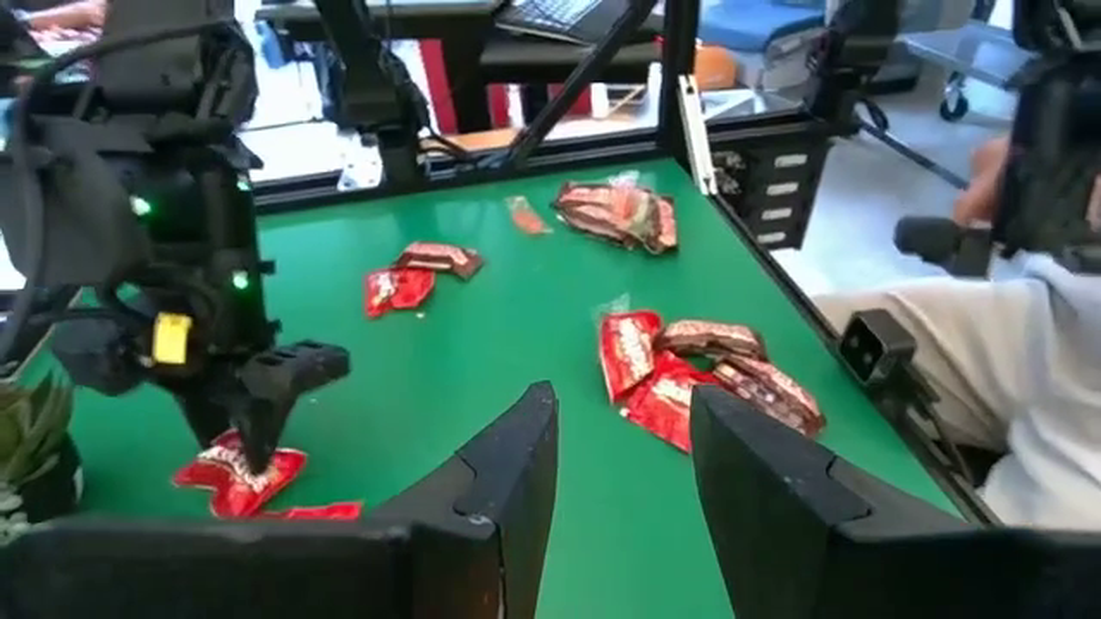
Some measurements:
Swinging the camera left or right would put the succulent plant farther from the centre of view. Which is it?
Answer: Right.
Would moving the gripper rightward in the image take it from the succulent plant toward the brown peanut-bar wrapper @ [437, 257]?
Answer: Yes.
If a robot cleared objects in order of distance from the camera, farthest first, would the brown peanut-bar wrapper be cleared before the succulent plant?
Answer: Yes.
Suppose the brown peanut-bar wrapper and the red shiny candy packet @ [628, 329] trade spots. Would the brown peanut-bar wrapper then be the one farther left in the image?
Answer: No.
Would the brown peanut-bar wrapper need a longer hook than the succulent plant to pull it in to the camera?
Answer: Yes.
